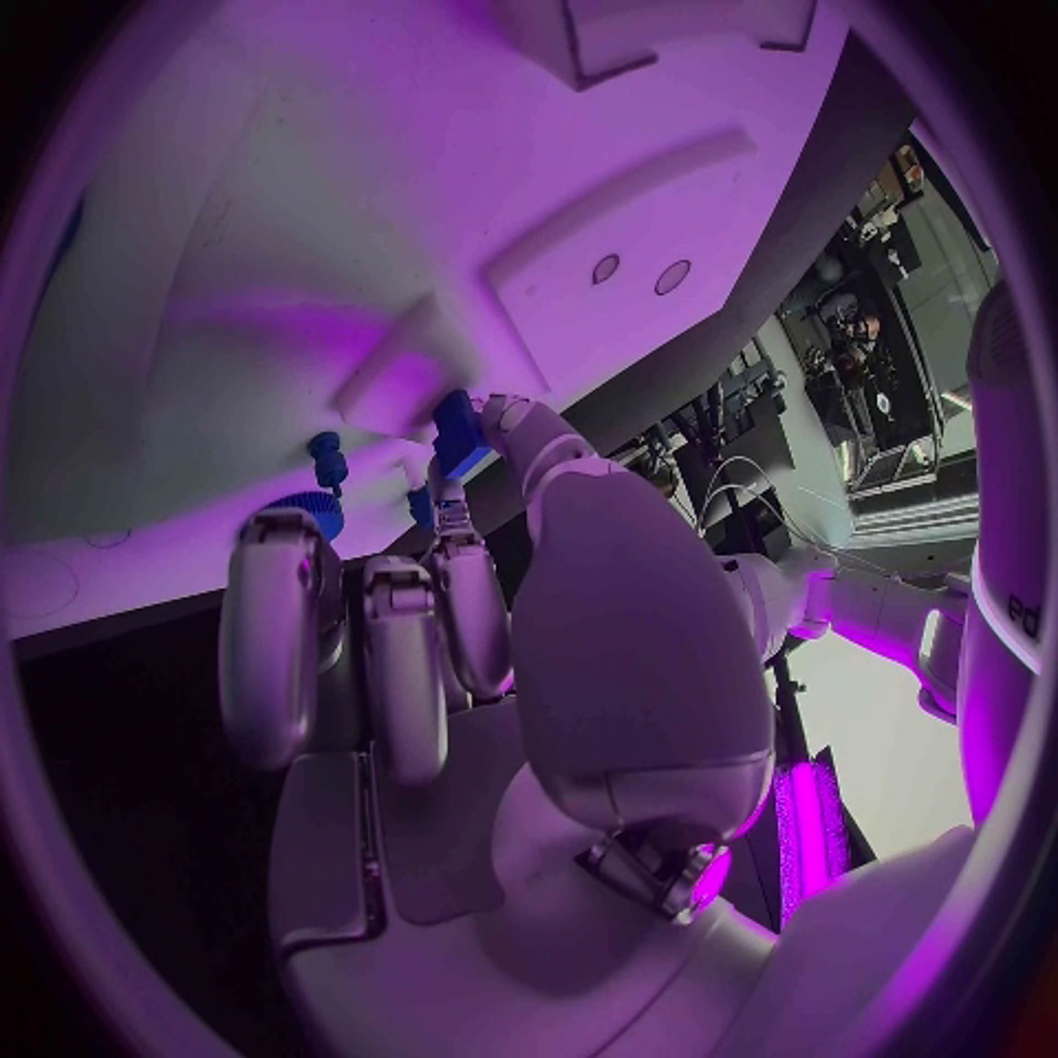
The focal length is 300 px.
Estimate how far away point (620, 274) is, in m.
0.101
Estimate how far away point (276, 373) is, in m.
0.069
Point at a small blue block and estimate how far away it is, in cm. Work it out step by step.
Location: (461, 441)
Edges: (442, 402), (468, 467)
Size in the image = sqrt((468 - 442)^2 + (467 - 402)^2) = 70 px
Actual size: about 2.8 cm
Distance from the camera = focal length * actual size / size in the image = 300 * 2.8 / 70 = 12.0 cm
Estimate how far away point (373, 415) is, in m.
0.105
